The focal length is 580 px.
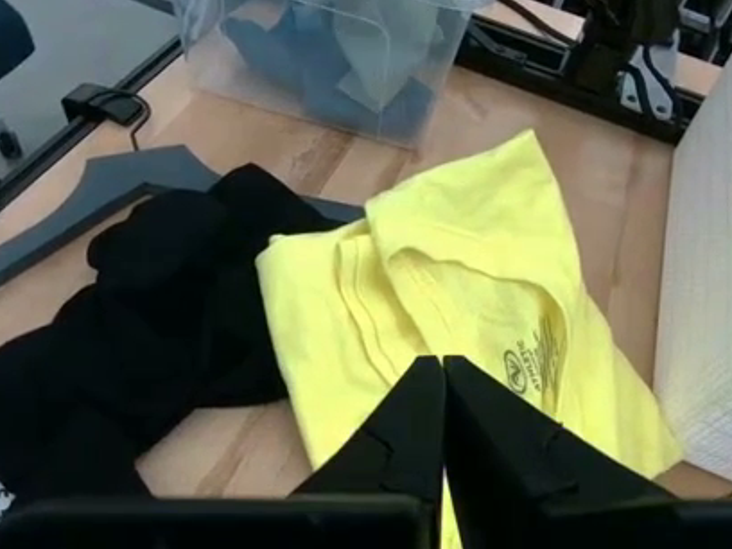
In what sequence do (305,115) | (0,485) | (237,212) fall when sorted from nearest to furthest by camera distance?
1. (0,485)
2. (237,212)
3. (305,115)

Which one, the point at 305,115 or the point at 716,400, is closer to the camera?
the point at 716,400

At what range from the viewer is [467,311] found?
1.115ft

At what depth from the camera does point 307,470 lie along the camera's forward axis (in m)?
0.324

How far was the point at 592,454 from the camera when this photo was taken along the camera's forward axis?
0.066 metres

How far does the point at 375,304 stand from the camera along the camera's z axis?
334 millimetres

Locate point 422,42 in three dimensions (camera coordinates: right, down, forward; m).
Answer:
(0.041, -0.167, 0.416)

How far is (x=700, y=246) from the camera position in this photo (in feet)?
1.283

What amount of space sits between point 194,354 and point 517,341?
7.14 inches

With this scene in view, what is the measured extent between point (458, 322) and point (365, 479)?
28.0cm

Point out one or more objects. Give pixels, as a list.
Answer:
- clear bin (325, 26)

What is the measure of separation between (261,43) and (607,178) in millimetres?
321

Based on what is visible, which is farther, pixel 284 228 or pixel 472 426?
pixel 284 228

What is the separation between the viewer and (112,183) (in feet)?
1.356

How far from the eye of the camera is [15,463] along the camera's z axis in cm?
28.2

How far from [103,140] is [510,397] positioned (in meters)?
0.450

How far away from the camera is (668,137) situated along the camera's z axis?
56.1 centimetres

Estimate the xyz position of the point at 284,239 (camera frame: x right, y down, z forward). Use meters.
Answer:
(-0.048, -0.021, 0.345)
